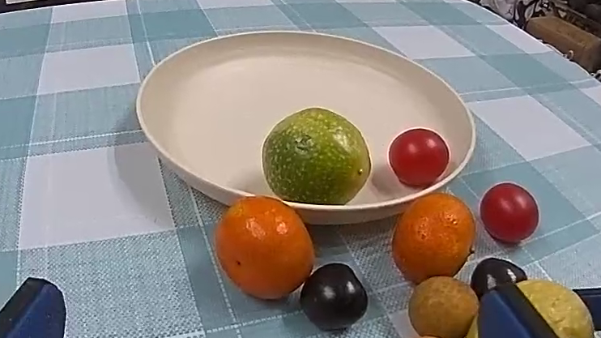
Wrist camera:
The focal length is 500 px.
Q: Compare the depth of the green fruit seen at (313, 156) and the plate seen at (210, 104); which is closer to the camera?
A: the green fruit
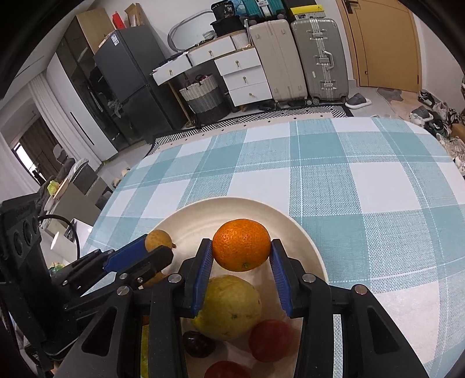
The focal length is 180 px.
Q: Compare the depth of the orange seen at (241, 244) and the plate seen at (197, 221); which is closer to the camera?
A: the orange
